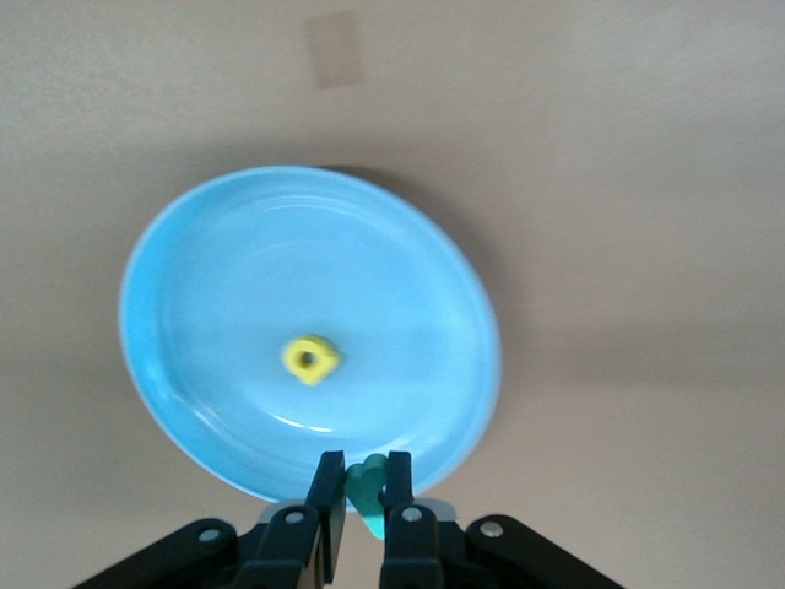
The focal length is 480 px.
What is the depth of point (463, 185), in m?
0.228
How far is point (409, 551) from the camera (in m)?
0.098
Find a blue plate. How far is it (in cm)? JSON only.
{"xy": [265, 257], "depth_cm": 24.8}
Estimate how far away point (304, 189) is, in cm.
22.3
